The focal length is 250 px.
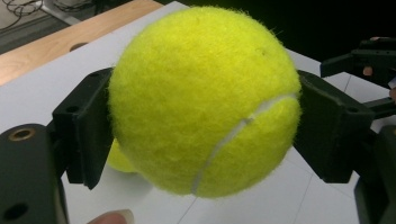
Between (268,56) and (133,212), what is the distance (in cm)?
21.9

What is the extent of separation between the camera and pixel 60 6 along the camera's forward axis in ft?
5.95

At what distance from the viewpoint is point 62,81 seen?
1.105ft

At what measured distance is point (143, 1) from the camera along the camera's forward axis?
595 millimetres

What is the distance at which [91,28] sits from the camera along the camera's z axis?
481mm

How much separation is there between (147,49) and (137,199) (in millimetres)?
215

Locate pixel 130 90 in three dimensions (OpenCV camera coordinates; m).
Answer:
(-0.017, -0.005, 0.061)

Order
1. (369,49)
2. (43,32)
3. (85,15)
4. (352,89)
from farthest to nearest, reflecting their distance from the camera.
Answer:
(85,15) > (43,32) > (352,89) > (369,49)

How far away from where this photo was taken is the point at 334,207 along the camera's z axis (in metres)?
0.27

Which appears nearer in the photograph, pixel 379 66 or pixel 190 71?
pixel 190 71

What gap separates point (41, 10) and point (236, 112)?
2217 mm

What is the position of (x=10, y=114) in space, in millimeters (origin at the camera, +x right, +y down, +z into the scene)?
(-233, 3, 287)

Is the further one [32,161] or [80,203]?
[80,203]

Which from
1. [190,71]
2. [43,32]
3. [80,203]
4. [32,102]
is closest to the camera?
[190,71]

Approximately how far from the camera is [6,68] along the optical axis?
371 millimetres

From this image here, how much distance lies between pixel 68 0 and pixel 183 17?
2.28 meters

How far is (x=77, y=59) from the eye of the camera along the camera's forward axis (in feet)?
1.23

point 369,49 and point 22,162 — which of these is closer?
point 22,162

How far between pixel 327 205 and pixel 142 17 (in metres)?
0.45

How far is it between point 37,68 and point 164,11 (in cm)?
28.0

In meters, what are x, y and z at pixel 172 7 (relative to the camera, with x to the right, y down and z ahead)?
(-0.058, -0.237, 0.544)

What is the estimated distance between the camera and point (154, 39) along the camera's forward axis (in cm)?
6.0

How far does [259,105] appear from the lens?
2.27 inches
